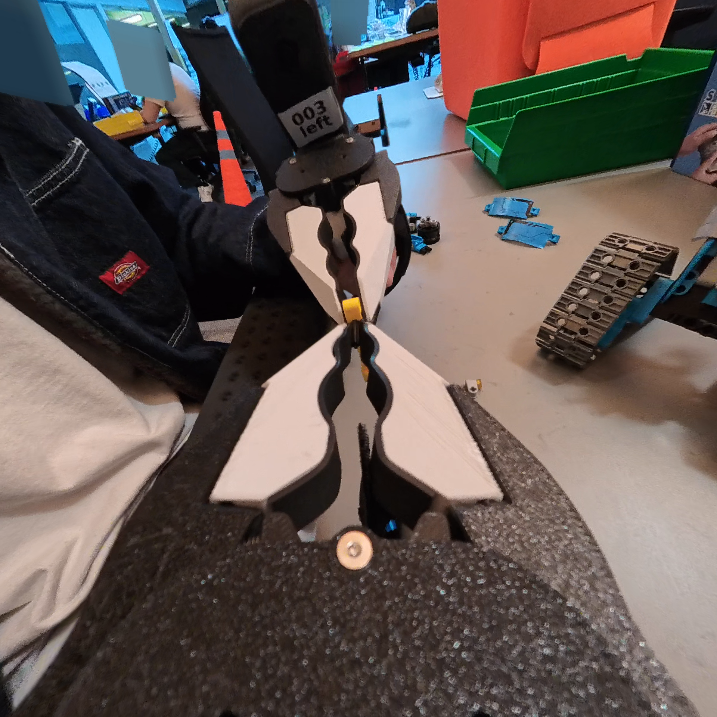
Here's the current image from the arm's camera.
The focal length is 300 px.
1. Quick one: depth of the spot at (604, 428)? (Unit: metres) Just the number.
0.205
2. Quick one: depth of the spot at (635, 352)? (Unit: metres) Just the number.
0.240
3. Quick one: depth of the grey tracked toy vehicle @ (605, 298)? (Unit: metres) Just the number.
0.206
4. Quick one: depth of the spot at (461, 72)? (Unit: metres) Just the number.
0.693
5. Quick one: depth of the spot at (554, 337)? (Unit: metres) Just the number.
0.230
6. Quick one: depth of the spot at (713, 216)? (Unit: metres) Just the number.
0.173
